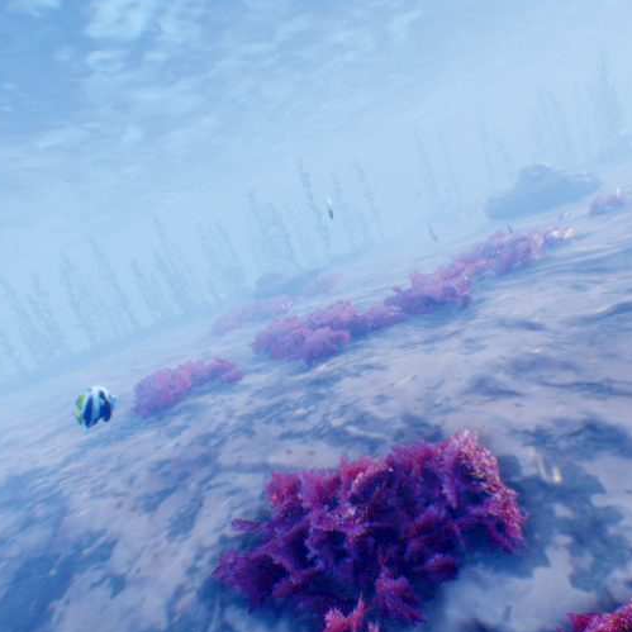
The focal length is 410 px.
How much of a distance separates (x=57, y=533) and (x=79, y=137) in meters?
26.3

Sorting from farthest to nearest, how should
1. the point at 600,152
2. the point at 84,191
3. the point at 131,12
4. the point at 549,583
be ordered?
the point at 84,191, the point at 600,152, the point at 131,12, the point at 549,583

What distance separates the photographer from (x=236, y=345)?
45.2ft

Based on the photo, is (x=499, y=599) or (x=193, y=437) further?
(x=193, y=437)

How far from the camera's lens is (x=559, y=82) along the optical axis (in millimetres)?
67627

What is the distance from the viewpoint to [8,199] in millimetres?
31145

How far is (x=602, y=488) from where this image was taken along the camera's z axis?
9.40 ft

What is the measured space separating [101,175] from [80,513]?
3352 cm

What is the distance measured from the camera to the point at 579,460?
3130 mm

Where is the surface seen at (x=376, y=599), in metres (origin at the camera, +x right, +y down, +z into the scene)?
(0.43, 1.98, 2.72)

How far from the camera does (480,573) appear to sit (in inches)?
109

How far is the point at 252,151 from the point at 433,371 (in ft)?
134

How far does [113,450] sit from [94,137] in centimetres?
2470

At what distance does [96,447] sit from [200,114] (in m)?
26.0

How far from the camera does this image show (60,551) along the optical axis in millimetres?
5010

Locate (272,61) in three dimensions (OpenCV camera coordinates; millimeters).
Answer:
(-2427, -14720, 24448)

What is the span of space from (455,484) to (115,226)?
58.3 metres

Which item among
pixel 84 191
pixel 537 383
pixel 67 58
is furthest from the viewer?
pixel 84 191

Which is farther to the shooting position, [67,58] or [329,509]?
[67,58]

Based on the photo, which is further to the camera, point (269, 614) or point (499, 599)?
point (269, 614)

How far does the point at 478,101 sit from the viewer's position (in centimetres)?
5864

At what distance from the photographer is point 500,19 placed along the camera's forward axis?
100ft

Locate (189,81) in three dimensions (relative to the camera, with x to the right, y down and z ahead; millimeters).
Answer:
(-6914, -12847, 23353)
